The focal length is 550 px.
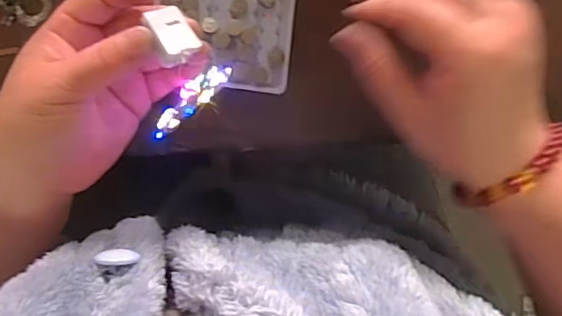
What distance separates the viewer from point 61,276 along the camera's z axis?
0.822 feet

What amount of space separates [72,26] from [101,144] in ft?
0.215

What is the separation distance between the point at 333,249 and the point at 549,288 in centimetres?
11.8

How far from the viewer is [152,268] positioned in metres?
0.262

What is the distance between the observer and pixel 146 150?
353mm

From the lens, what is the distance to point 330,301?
0.262 m

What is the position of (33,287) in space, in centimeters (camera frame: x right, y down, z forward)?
(-11.4, 5.9, 24.3)

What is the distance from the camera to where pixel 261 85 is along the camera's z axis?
370 mm

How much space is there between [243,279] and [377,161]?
252mm

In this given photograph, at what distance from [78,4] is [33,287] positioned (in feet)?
0.475

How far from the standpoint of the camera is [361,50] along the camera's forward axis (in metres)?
0.301

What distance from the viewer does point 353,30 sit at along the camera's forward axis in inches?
11.88

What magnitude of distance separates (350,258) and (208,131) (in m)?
0.134

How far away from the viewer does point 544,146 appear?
1.021 ft

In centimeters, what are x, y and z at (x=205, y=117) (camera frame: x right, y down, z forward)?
(-5.3, -2.7, 36.6)

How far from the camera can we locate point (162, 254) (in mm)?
276

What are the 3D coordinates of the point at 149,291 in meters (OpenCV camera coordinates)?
(-0.061, 0.060, 0.248)
